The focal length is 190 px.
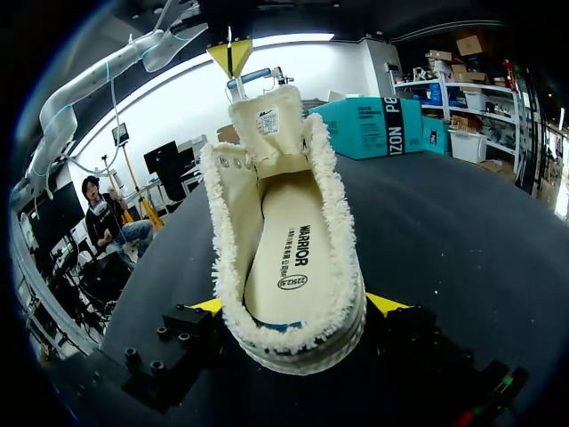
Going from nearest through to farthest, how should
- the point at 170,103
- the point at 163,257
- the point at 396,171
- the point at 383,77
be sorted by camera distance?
the point at 163,257
the point at 396,171
the point at 170,103
the point at 383,77

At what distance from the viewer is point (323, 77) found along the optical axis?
2.603 metres

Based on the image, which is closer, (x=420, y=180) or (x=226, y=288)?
(x=226, y=288)

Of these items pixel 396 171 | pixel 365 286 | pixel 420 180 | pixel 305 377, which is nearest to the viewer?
pixel 305 377

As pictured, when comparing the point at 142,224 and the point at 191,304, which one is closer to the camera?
the point at 191,304

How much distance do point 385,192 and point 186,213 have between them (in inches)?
13.69

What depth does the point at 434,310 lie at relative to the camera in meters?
0.084

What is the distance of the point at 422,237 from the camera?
0.141 meters

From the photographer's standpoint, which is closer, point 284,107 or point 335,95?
point 284,107

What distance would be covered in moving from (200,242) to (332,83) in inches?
146.50

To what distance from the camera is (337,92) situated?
108.91 inches

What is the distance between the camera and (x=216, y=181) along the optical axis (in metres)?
0.092

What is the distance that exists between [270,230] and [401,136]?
43.6cm

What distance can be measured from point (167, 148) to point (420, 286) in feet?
10.300

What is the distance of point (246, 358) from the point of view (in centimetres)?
8.5

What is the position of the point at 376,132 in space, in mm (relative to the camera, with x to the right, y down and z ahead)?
(182, -217, 362)

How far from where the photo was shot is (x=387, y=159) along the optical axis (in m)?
0.373

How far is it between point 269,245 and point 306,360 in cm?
7.2

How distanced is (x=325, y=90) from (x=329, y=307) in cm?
370.3

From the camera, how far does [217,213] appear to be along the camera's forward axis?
90mm

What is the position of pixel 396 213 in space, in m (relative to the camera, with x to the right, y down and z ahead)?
(0.107, -0.014, 0.181)

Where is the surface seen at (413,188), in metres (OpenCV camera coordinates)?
(0.168, -0.055, 0.228)

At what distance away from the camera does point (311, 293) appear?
85 mm
